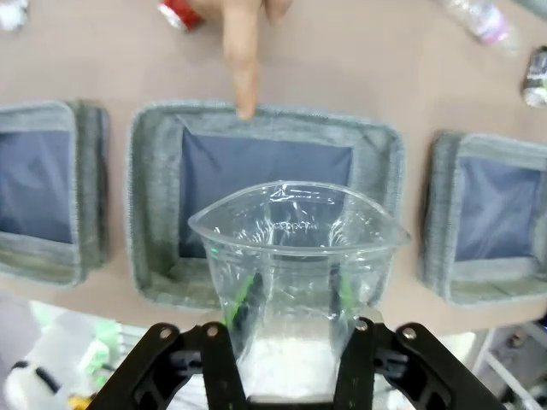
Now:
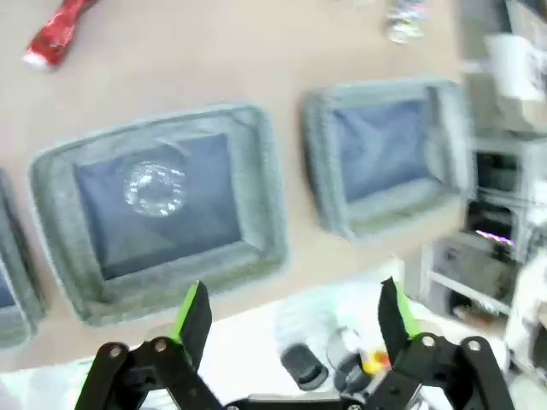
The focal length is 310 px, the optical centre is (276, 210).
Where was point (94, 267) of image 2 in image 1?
[172, 239]
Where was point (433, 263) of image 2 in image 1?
[491, 344]
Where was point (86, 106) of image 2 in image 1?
[215, 76]
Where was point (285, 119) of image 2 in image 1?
[415, 152]
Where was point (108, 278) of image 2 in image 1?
[183, 255]
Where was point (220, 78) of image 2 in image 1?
[361, 90]
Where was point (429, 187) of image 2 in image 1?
[529, 268]
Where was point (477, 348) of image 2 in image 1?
on the gripper
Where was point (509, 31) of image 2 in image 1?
out of view
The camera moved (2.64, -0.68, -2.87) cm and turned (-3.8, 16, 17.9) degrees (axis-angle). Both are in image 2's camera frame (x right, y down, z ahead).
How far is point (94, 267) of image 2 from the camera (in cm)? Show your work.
Match in image 1: (172, 239)
Lens distortion: too large to triangulate
Depth by eye ≈ 36.2 cm
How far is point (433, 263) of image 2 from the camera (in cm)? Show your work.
Match in image 1: (491, 344)
Lens distortion: too large to triangulate
Depth by eye ≈ 195.5 cm
